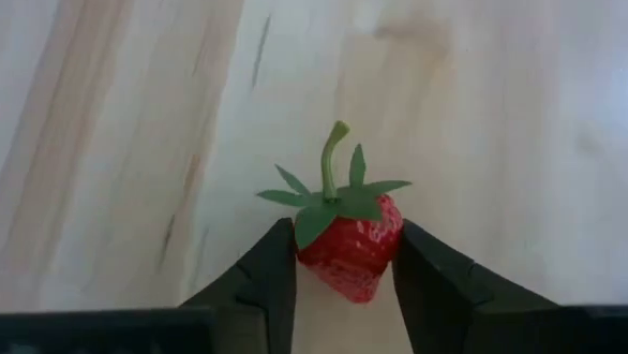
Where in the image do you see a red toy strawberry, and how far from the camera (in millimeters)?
(349, 240), 88 millimeters

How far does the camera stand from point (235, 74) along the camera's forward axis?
132mm

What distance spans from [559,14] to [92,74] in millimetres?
188

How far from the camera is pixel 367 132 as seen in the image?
0.128m

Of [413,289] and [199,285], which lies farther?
[199,285]

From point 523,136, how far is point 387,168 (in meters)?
0.054

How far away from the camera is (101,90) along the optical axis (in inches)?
5.10

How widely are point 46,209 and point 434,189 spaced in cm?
13.4

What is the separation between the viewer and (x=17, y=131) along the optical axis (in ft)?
0.411

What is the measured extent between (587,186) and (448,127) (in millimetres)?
55

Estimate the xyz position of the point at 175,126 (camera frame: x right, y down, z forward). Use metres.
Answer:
(-0.050, -0.019, 0.127)

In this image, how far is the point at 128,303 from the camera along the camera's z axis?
0.369 ft

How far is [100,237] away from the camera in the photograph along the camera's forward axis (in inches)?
4.61

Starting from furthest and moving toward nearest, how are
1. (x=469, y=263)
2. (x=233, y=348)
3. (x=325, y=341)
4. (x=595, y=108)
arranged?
(x=595, y=108)
(x=325, y=341)
(x=469, y=263)
(x=233, y=348)

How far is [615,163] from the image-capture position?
0.415 ft

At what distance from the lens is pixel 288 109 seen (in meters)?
0.129

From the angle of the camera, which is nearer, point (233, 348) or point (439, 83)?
point (233, 348)

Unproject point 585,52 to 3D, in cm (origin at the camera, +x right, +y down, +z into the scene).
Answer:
(11.0, -5.0, 13.7)
